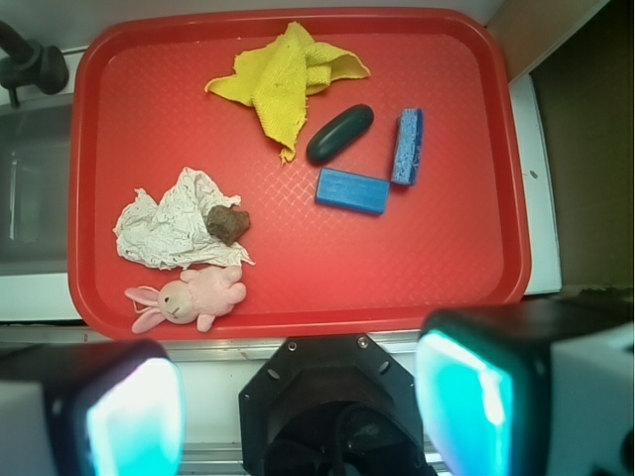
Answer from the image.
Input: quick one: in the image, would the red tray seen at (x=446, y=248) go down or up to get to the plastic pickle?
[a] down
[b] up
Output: [b] up
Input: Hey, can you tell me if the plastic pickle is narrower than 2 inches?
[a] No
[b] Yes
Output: [b] Yes
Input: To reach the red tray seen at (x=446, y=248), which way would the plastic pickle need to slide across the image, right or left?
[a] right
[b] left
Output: [a] right
